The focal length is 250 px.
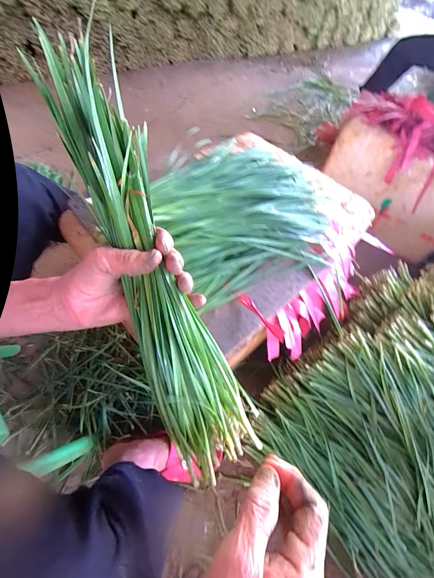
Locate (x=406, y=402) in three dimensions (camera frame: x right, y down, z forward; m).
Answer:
(0.325, 0.194, 0.436)

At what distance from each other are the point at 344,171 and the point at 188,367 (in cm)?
84.1

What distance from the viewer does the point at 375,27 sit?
6.208 feet

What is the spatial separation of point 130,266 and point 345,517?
1.972ft

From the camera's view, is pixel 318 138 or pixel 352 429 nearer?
pixel 352 429

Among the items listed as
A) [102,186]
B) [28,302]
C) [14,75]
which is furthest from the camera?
[14,75]

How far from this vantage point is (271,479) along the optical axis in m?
0.190

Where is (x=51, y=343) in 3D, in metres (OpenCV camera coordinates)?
(-0.433, 0.144, 0.667)

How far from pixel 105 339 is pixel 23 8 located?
1765 millimetres

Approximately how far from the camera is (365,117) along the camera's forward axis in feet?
2.508

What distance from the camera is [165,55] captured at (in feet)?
5.194

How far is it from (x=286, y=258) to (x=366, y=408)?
1.016 ft

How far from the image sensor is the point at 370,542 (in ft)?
1.507

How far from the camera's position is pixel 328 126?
1.253m

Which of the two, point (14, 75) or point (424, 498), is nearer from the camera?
point (424, 498)

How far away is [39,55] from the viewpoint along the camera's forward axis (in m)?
1.361

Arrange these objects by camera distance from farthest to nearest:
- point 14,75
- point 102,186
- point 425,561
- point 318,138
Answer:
point 14,75 → point 318,138 → point 425,561 → point 102,186

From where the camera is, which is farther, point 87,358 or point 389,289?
point 87,358

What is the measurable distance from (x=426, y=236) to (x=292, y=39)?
6.069 feet

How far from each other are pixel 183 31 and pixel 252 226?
1.831 m

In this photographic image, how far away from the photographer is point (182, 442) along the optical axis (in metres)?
0.244

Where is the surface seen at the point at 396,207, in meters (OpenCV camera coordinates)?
(0.545, -0.248, 0.773)

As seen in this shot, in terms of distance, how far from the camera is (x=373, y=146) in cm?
72.8
